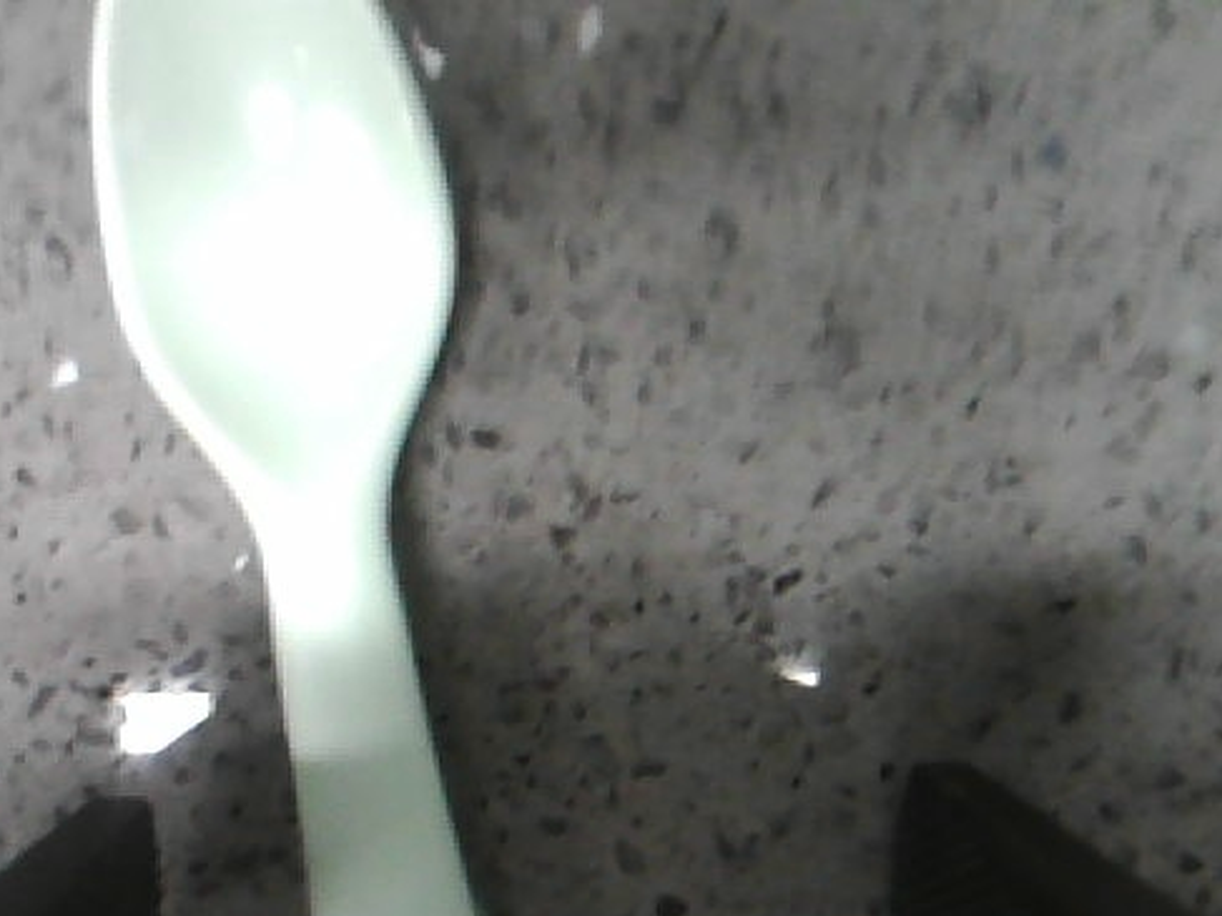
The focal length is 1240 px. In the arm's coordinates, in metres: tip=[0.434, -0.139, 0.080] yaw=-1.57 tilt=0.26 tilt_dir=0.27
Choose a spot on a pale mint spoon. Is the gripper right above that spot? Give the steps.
Pale mint spoon: at (274, 202)
Going straight down, the gripper lands at: (529, 829)
Offset right in the image ≈ -0.024 m
Offset up in the image ≈ 0.061 m
Image right, in the arm's axes = (cos(yaw), sin(yaw)) = (cos(-1.57), sin(-1.57)) = (0.001, -1.000)
Image up, in the arm's axes = (-sin(yaw), cos(yaw)) = (1.000, 0.001)
Move = offset right × image right + offset up × image up = -0.024 × (0.001, -1.000) + 0.061 × (1.000, 0.001) = (0.061, 0.024) m
New position = tip + move = (0.434, -0.139) + (0.061, 0.024) = (0.495, -0.115) m
Length of the move = √(0.061² + 0.024²) = 0.066 m
Lined up (within 0.02 m)? 0.066 ≥ 0.02, so no
